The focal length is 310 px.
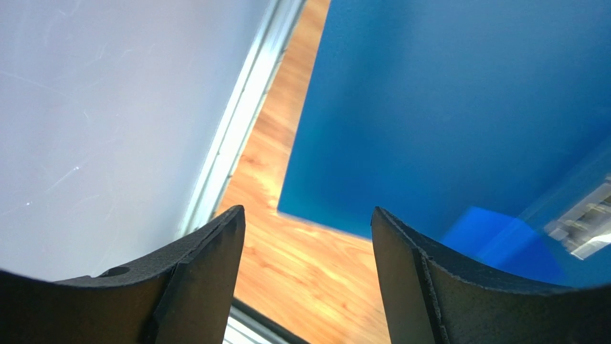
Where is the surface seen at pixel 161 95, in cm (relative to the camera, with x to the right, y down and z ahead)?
(-14.4, -7.7, 29.8)

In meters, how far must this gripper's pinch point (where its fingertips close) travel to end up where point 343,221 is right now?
0.248

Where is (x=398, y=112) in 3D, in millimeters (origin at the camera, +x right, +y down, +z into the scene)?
(98, -69, 341)

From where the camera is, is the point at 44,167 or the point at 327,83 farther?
the point at 327,83

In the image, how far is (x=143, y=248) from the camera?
44.1 cm

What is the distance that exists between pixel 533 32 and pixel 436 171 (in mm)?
160

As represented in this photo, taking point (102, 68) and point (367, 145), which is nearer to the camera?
point (102, 68)

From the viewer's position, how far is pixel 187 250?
0.089 metres

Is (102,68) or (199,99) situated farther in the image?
(199,99)

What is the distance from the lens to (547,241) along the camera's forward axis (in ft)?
1.104

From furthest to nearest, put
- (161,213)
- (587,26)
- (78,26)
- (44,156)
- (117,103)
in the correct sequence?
(161,213) > (587,26) > (117,103) > (44,156) > (78,26)

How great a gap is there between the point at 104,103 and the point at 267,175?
198 mm

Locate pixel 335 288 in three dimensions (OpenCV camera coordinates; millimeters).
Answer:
(34, 153, 418)

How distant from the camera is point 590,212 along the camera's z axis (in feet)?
1.049

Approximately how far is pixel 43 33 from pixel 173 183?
0.258 m

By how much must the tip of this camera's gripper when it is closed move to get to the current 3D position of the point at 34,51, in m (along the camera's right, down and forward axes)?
(-0.159, -0.090, 0.028)

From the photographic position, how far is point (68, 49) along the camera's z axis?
0.195 m

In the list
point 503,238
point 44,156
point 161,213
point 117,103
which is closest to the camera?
point 44,156

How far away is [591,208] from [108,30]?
1.527 ft

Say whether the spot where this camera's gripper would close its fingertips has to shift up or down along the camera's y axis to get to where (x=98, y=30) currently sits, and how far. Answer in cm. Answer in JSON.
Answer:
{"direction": "up", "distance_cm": 11.5}

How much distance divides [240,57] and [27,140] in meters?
0.248

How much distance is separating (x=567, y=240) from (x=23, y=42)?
1.603 ft

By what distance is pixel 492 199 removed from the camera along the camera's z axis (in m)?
0.341

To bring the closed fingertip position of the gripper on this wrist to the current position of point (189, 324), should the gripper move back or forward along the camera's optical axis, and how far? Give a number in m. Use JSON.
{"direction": "back", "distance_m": 0.069}

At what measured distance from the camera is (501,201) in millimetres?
339

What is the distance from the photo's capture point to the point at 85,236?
1.007ft

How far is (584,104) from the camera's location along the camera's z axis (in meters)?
0.298
